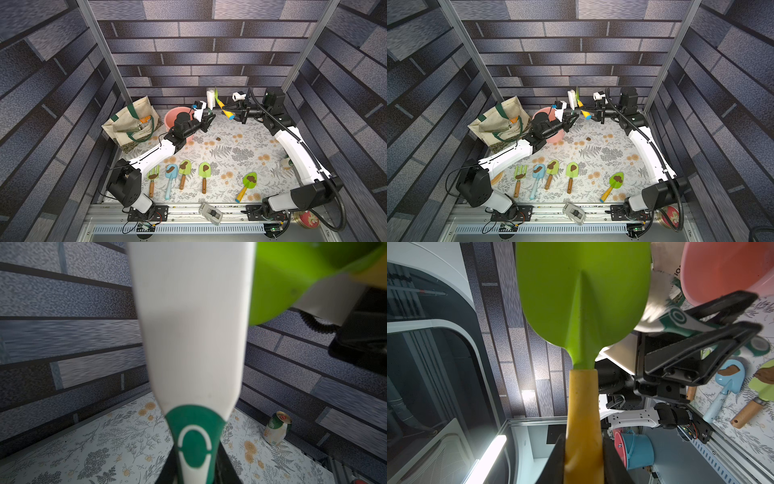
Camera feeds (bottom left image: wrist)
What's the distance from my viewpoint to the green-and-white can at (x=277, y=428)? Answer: The estimated depth of the green-and-white can at (x=277, y=428) from the camera is 48.7cm.
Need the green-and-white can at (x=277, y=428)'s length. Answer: At its longest, the green-and-white can at (x=277, y=428) measures roughly 12.5cm.
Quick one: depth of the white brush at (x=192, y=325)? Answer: Along the camera's viewing axis, the white brush at (x=192, y=325) is 4.5cm out.
